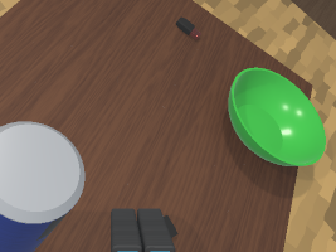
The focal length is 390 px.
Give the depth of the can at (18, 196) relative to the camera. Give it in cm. about 16.1 cm
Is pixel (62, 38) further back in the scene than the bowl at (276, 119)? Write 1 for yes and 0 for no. 0
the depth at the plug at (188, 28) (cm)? about 50.7 cm
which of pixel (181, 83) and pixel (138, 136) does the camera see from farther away pixel (181, 83)
